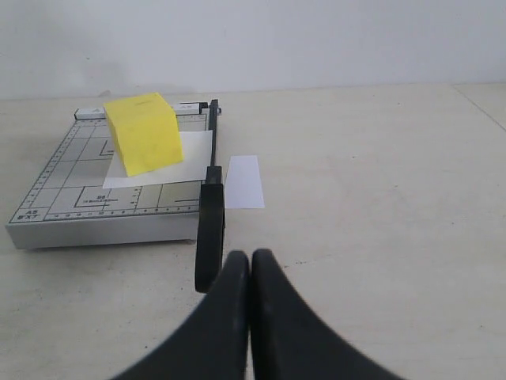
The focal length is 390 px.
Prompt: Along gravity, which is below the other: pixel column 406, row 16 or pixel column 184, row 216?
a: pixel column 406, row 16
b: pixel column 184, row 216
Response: b

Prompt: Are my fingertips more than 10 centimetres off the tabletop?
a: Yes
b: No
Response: a

